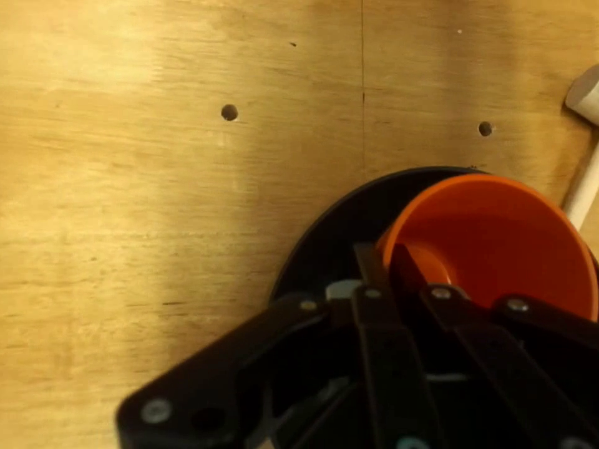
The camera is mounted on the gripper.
> Find the cup. Give the pixel, then the depth in inches.
503,242, 8 in
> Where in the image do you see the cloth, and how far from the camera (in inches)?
Cloth not visible.
